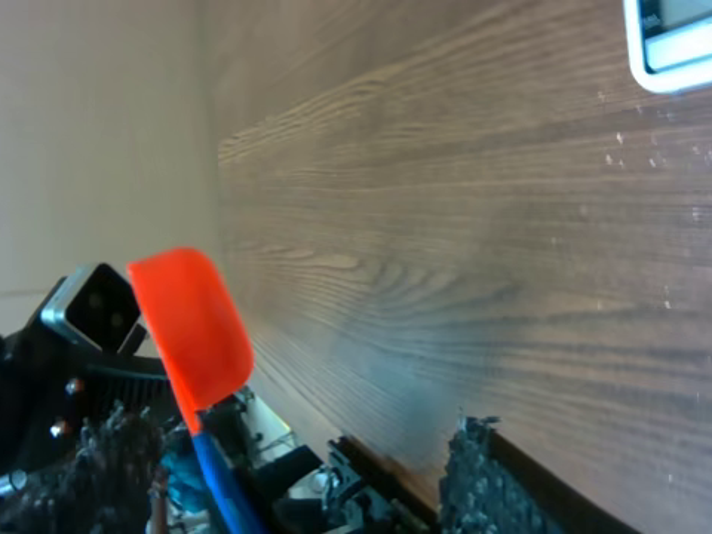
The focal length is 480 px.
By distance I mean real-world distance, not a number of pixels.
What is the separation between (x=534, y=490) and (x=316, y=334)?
49.4cm

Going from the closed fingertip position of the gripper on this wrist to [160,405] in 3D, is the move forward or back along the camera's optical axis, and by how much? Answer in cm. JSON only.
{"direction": "forward", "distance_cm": 10.0}

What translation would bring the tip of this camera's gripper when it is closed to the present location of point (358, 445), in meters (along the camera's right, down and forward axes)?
(0.011, 0.151, 0.407)

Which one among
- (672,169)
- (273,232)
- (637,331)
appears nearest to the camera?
(672,169)

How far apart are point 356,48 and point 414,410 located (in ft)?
1.021

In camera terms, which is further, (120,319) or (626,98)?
(120,319)

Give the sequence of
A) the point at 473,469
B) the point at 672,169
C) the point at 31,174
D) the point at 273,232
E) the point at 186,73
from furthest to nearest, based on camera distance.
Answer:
the point at 186,73 → the point at 31,174 → the point at 273,232 → the point at 672,169 → the point at 473,469

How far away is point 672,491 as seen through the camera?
24.1 cm

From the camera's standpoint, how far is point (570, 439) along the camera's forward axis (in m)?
0.285

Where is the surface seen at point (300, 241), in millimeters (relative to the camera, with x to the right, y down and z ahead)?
(-66, -30, 563)

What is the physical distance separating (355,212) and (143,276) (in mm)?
299

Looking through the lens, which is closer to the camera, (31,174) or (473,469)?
(473,469)

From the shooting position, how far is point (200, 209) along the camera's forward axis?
81.0 centimetres

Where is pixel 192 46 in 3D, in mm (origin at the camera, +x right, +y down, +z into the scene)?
(-279, -376, 793)

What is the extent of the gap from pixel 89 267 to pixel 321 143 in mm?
289

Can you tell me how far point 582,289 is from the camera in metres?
0.266

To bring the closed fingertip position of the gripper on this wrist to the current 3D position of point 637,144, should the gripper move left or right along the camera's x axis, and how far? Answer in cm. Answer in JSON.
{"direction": "right", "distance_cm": 13.8}

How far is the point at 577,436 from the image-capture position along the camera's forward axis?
11.01 inches

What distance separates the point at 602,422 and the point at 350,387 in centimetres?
27.3

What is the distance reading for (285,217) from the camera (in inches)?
23.17

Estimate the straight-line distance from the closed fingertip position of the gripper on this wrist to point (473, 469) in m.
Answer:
0.031

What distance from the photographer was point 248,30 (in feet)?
2.037

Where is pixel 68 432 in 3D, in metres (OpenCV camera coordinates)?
(-0.117, 0.068, 0.186)

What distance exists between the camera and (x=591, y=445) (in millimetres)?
274

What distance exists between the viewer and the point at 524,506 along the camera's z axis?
0.068m

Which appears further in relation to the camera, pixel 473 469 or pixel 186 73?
pixel 186 73

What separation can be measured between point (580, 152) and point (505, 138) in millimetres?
49
